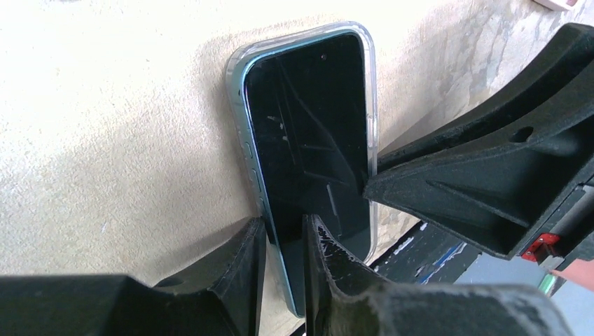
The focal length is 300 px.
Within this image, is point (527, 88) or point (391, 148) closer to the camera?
point (527, 88)

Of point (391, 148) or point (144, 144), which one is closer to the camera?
point (144, 144)

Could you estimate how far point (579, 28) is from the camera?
0.131 metres

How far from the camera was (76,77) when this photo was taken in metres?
0.094

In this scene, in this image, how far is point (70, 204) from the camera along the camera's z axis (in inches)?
4.12

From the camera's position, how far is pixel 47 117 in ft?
0.307

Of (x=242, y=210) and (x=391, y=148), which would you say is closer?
(x=242, y=210)

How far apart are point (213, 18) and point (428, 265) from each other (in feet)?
0.873

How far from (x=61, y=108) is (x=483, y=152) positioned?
163mm

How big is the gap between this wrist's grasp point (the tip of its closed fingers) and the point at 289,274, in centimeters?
3.2

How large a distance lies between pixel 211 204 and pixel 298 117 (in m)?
0.056

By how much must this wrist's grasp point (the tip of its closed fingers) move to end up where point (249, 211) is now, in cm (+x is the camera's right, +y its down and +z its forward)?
(-1.8, -0.5, 0.1)

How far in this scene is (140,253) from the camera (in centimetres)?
12.5

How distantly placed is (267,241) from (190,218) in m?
0.040

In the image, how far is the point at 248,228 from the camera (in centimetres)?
11.9

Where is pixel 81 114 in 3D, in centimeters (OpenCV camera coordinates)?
(-7.3, -1.9, 9.8)

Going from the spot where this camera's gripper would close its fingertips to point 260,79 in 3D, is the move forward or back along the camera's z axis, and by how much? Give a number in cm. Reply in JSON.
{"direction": "back", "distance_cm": 3.4}

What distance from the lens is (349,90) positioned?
141 millimetres

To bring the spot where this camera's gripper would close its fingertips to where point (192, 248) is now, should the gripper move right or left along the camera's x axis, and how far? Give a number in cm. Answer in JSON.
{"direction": "left", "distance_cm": 4.2}

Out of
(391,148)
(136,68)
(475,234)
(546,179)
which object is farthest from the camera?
(391,148)

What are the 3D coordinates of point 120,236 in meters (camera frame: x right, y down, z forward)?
(-0.072, 0.026, 0.118)

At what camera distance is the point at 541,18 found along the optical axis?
25.8 centimetres

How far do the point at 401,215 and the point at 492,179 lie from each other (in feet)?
0.311

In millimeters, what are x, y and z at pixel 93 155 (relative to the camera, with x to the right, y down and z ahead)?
(-72, -5, 104)

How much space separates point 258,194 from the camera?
0.137 meters

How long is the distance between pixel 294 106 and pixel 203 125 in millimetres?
38

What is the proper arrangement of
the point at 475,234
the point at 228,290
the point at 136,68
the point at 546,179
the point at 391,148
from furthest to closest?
the point at 391,148, the point at 475,234, the point at 546,179, the point at 136,68, the point at 228,290
